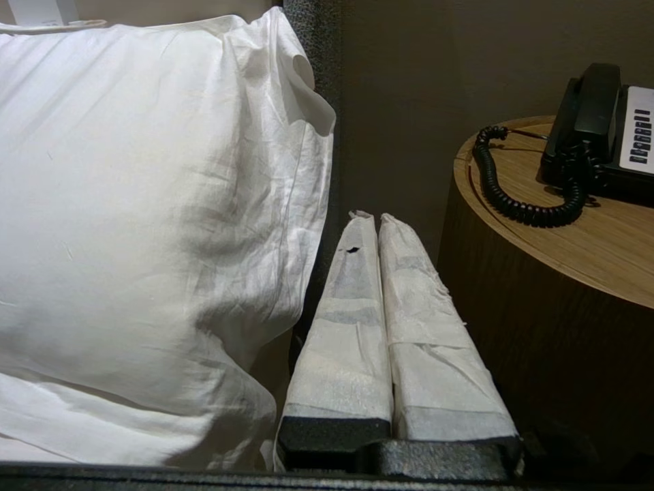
the depth at the surface at [109, 37]?
[A] 41.6cm
[B] 82.7cm
[A]
What distance separates the handset at pixel [593, 102] from the camera?
[A] 44.5cm
[B] 238.4cm
[C] 77.9cm
[D] 136.3cm
[A]
Can you tell how much farther the camera is from the surface at [297, 41] than from the surface at [195, 286]?
[A] 11.4cm
[B] 6.9cm
[A]
